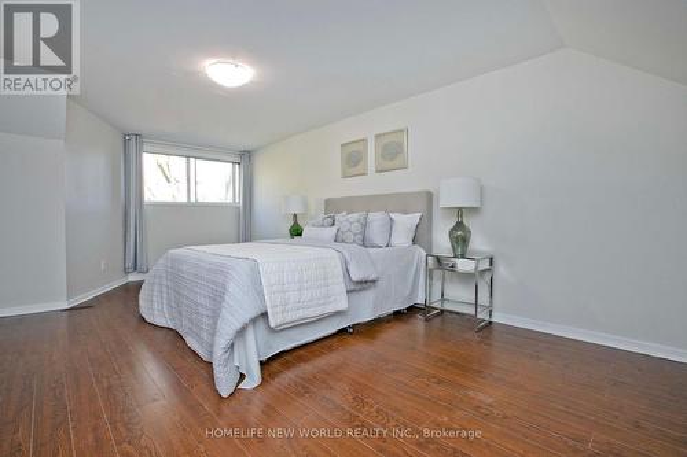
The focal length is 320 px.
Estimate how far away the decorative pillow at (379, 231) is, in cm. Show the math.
Opposite edges: (377, 212), (377, 247)
Real size ≈ 38.6 cm
Size in pixels = 247 - 212 = 35 px
Depth = focal length * real size / size in pixels = 320 * 38.6 / 35 = 352.9 cm
